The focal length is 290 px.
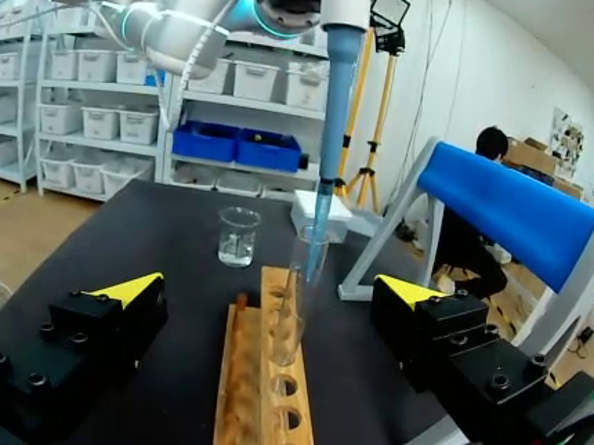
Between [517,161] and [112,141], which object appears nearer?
[112,141]

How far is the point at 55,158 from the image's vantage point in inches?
66.88

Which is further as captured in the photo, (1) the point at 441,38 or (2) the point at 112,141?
(1) the point at 441,38

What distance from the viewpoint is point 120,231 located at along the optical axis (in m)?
0.47

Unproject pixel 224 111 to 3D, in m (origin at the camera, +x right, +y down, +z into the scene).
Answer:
(-0.590, -0.903, 2.210)

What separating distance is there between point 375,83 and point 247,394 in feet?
8.14

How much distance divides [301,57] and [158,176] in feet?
4.49

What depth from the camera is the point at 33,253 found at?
1199 millimetres

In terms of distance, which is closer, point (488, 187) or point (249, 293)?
point (488, 187)

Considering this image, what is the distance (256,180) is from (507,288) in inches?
92.46

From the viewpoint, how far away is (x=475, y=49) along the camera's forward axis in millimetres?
2182

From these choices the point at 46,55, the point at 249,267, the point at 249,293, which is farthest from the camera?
the point at 46,55

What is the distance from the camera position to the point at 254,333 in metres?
0.34

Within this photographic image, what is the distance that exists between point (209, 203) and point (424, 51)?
2.50m

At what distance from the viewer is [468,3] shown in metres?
1.96

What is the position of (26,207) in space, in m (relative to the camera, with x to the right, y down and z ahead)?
(-2.044, -0.009, 1.516)

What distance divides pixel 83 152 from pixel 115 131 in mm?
461

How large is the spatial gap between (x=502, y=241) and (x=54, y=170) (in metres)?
2.51

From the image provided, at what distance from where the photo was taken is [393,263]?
584mm

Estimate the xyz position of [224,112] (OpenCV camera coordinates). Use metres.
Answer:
(-0.591, -0.893, 2.215)

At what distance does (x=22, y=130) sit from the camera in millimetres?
1489

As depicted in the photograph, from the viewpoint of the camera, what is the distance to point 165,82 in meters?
1.49

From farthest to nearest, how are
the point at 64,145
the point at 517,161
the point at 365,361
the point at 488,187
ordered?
the point at 517,161, the point at 64,145, the point at 365,361, the point at 488,187
